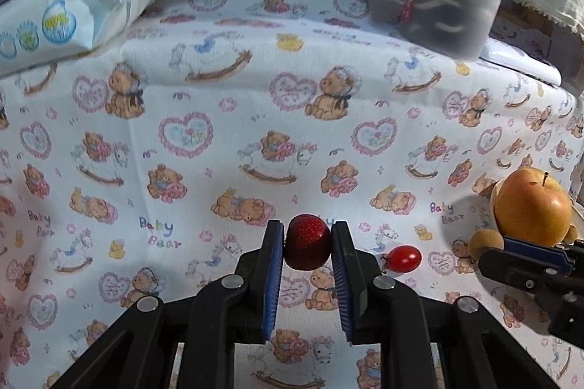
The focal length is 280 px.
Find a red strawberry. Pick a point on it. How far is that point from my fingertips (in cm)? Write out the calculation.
Where the fingertips would meet: at (303, 229), depth ≈ 13.1 cm
Red strawberry: at (306, 250), depth ≈ 11.9 cm
Ahead = object depth − fingertip depth = 11.9 − 13.1 = -1.2 cm
Right of the fingertips ≈ 0.1 cm
Down from the fingertips ≈ 0.7 cm
Straight-line distance = √(ahead² + right² + down²) = √((-1.2)² + 0.1² + 0.7²) = 1.4 cm
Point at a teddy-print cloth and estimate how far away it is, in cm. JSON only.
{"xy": [106, 178], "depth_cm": 17.1}
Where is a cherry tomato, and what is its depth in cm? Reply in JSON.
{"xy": [405, 258], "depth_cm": 18.9}
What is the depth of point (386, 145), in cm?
20.7
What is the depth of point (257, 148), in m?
0.186
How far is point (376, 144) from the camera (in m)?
0.205
